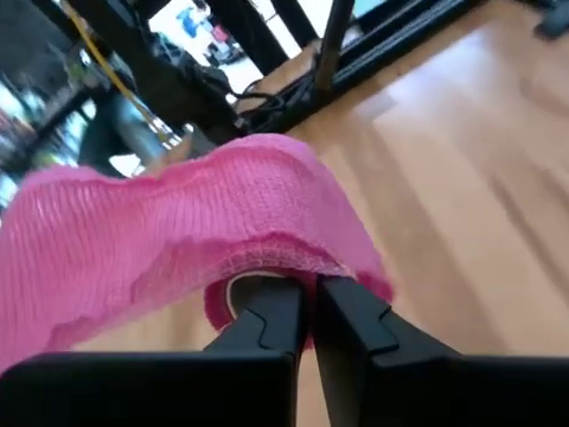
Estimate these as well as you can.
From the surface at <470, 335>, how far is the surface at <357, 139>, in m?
0.238 m
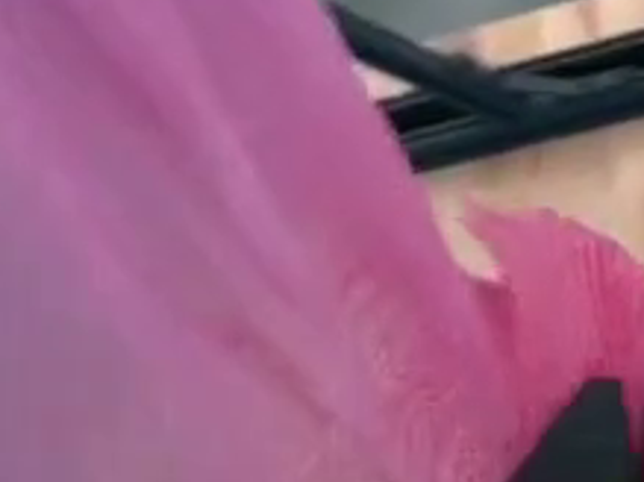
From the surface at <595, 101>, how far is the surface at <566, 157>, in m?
0.039 m
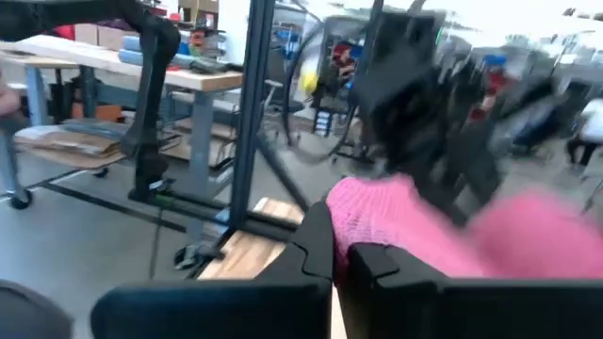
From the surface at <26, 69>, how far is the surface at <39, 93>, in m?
0.166 m
